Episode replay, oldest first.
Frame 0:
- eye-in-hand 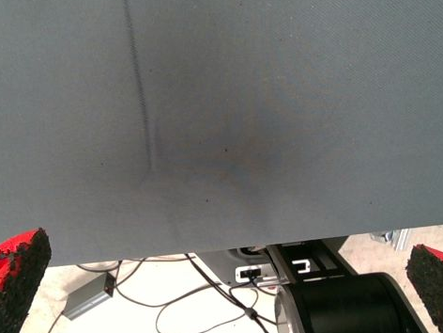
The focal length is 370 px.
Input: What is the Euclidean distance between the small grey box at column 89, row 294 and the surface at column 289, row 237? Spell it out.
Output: one thousand two hundred seventy-seven millimetres
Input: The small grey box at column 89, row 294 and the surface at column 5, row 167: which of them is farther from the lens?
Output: the small grey box at column 89, row 294
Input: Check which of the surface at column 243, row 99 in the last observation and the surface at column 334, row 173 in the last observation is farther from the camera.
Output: the surface at column 334, row 173 in the last observation
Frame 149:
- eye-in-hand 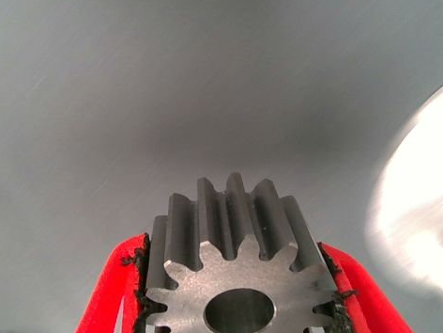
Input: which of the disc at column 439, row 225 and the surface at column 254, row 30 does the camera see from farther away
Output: the disc at column 439, row 225
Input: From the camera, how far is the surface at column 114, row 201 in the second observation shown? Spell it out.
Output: one hundred fifty-seven millimetres
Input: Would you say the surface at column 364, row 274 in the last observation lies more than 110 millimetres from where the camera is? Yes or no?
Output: no
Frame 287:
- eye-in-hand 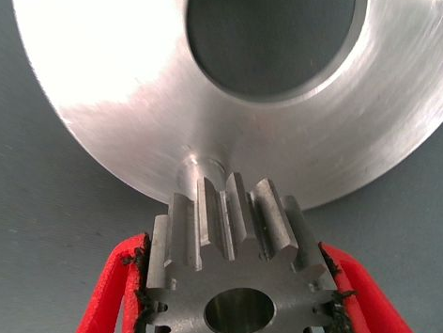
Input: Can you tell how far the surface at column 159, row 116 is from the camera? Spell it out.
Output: one hundred seven millimetres
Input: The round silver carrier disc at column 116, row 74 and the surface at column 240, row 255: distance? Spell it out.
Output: sixty millimetres
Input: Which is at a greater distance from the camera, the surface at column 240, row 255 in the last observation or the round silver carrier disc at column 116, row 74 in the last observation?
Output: the round silver carrier disc at column 116, row 74 in the last observation
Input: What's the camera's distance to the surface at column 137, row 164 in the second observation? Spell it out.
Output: one hundred forty-nine millimetres
